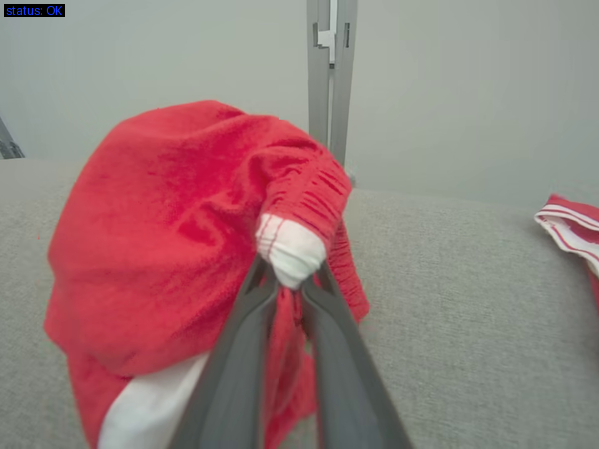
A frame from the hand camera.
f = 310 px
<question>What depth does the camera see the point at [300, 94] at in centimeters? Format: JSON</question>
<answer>{"estimate_cm": 58.9}</answer>
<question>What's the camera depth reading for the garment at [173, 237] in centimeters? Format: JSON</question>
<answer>{"estimate_cm": 10.7}</answer>
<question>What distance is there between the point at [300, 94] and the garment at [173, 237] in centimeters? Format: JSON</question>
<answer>{"estimate_cm": 54.6}</answer>
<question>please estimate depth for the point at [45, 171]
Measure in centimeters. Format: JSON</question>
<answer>{"estimate_cm": 40.9}</answer>
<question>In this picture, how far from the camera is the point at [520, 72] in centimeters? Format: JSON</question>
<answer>{"estimate_cm": 48.4}</answer>
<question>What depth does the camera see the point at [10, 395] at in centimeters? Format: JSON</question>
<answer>{"estimate_cm": 16.1}</answer>
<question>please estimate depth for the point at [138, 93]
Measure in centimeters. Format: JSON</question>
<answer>{"estimate_cm": 67.4}</answer>
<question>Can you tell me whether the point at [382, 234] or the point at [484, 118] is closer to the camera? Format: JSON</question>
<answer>{"estimate": "point at [382, 234]"}</answer>
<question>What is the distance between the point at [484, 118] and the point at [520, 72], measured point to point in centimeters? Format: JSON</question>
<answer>{"estimate_cm": 8.0}</answer>
